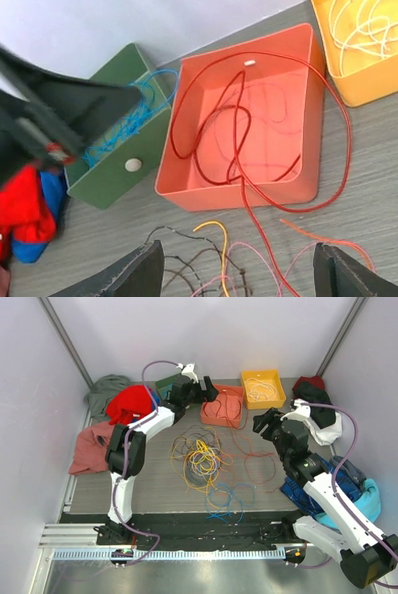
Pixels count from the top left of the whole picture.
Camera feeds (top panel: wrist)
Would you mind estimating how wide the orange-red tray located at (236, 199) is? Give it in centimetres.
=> 19.2 cm.
